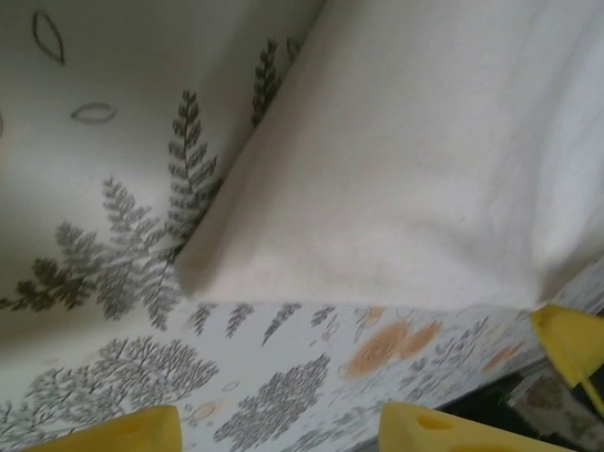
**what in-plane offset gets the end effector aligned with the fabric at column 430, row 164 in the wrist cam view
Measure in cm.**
right by 4.2, up by 4.4

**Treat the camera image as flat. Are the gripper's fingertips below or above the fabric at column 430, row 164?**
below

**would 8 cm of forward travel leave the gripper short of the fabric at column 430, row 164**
nope

